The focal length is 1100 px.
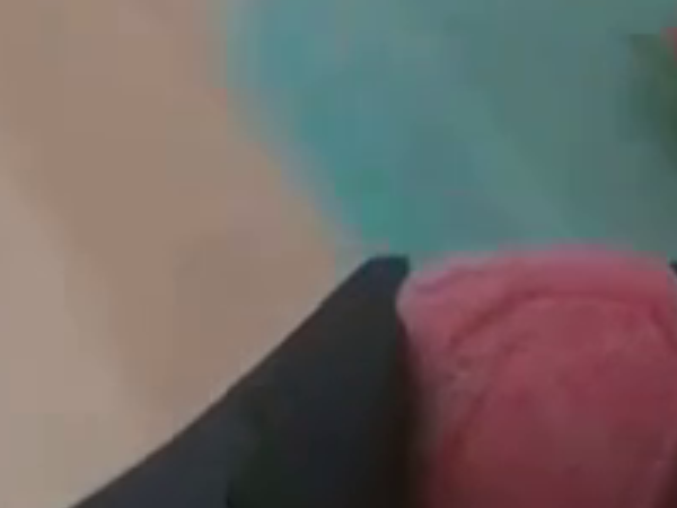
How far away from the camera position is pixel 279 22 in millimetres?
248

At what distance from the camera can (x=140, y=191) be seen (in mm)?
249

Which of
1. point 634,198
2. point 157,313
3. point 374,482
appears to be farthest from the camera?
point 157,313

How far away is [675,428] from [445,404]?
18mm

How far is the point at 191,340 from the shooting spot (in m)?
0.239

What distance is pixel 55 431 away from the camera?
9.57 inches

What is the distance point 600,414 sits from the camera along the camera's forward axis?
84mm

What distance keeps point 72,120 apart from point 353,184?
0.068 m

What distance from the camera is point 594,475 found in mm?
84

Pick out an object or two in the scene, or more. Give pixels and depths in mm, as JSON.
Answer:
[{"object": "pink berry", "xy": [553, 425], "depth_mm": 84}]

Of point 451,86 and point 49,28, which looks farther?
point 49,28

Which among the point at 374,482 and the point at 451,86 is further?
the point at 451,86

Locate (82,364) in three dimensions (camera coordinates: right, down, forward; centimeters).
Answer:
(-5.4, 2.3, 24.4)

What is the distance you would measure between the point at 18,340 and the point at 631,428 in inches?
7.42

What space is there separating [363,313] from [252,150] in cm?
15.4

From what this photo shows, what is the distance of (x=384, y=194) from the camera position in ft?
0.769

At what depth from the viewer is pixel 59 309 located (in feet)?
0.814

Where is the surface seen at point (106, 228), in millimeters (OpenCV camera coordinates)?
(-50, -6, 249)
